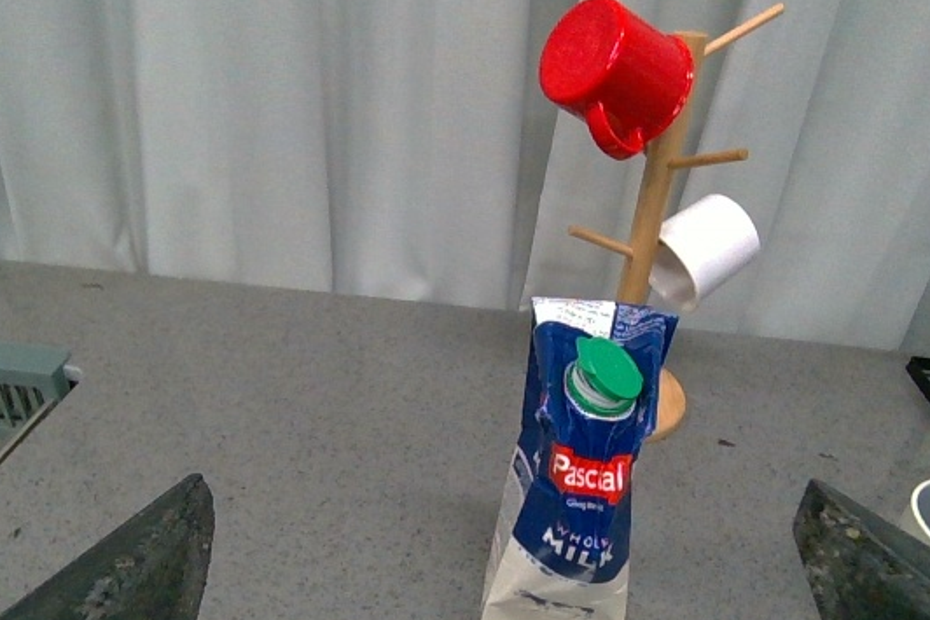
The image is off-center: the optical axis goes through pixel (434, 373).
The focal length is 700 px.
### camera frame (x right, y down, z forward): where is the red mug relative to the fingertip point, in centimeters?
(9.6, -19.1, 29.7)

